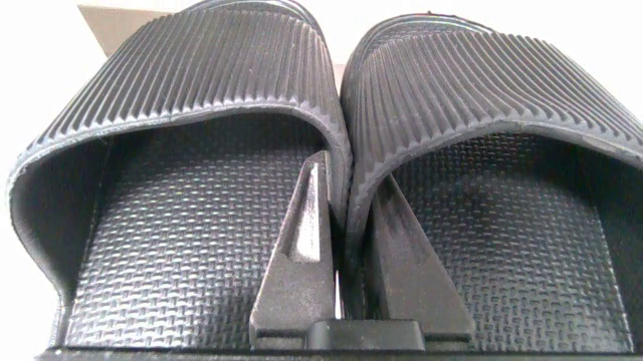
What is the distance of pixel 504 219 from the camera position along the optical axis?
11.8cm

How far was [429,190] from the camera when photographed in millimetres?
124

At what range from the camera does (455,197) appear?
0.408 ft

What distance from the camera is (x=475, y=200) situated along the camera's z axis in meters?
0.12

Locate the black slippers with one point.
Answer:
(342, 170)
